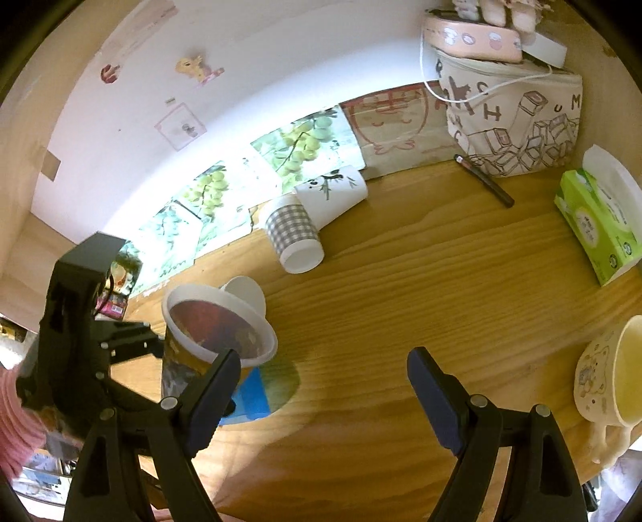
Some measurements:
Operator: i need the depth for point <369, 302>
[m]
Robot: It's roughly 0.276 m from the lens.
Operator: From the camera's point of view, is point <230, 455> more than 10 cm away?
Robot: Yes.
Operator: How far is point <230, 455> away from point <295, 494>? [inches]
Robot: It comes to 4.3 in.
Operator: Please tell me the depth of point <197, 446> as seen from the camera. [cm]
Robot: About 6.3 cm from the camera.
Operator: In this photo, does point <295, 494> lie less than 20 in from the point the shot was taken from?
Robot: Yes.
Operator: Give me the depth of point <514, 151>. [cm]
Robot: Close to 21.7 cm.
